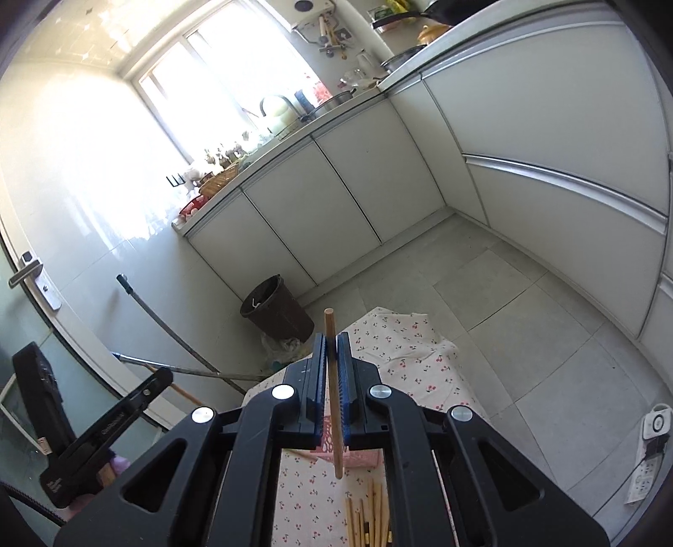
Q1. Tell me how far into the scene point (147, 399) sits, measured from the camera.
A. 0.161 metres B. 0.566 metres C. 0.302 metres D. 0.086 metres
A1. A.

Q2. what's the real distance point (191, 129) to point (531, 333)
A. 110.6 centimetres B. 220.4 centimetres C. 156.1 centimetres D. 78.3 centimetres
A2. B.

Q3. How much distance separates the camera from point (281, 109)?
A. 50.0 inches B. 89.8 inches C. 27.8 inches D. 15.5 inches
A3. A.

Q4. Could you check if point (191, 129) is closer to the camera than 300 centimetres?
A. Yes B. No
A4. A.

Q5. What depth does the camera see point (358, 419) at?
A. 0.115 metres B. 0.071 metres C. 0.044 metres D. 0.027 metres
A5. B.

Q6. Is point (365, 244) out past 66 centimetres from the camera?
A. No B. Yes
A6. B.

